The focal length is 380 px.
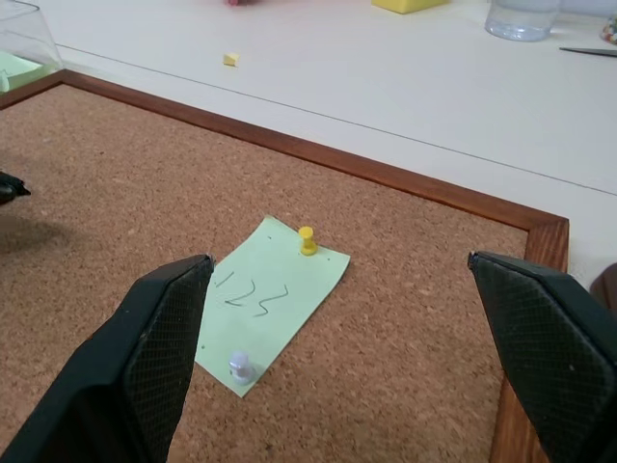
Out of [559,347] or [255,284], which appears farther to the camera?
[255,284]

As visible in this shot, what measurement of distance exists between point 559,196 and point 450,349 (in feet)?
0.489

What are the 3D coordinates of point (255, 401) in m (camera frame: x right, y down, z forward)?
(-0.017, 0.060, 0.133)

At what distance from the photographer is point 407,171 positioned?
0.226 metres

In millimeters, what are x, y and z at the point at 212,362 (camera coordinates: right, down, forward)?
(-35, 50, 143)

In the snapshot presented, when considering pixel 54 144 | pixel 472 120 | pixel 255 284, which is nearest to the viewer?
pixel 255 284

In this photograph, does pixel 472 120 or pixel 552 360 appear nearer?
pixel 552 360

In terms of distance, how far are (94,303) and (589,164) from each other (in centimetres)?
31.2

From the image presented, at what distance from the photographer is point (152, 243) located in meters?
0.186

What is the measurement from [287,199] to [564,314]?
0.519ft

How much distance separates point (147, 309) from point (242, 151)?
185mm

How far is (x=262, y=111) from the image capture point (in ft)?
0.994

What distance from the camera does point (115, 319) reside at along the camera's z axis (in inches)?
2.68

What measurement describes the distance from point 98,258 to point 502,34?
0.479 meters

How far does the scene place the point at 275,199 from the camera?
0.211m

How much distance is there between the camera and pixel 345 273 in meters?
0.175

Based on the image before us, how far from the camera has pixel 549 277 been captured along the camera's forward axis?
0.075 metres

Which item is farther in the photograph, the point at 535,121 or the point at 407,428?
the point at 535,121

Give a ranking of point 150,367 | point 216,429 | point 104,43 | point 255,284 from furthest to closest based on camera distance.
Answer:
point 104,43 → point 255,284 → point 216,429 → point 150,367

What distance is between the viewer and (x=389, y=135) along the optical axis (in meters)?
0.281

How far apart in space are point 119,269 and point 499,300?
158 mm

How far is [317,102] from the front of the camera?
0.313 metres

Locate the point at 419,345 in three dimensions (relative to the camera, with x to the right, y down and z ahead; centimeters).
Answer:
(4.6, 4.5, 14.9)
